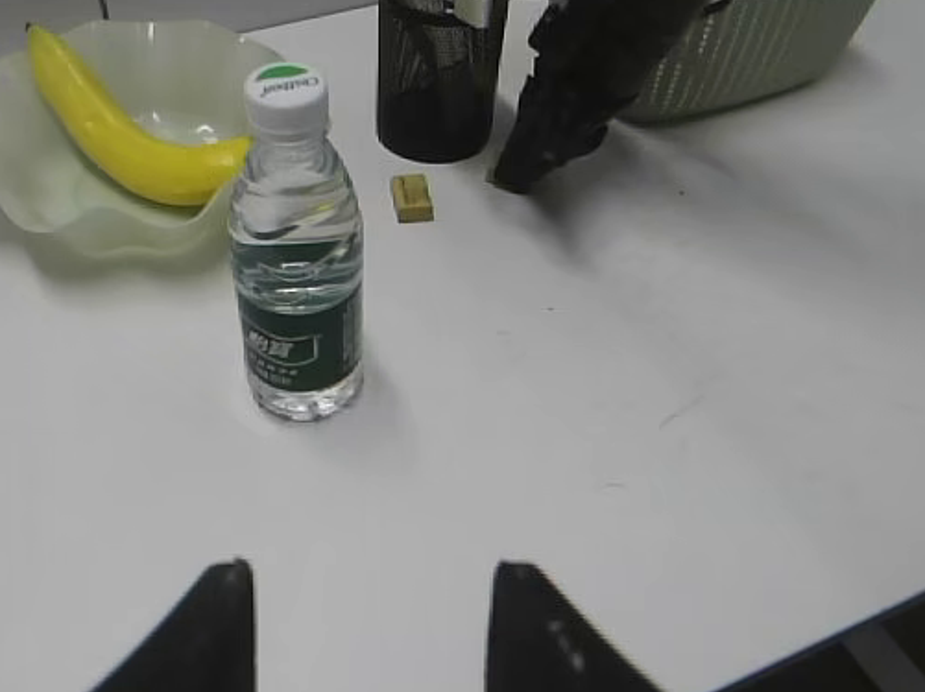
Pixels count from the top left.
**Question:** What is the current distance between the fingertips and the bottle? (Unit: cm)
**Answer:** 26.8

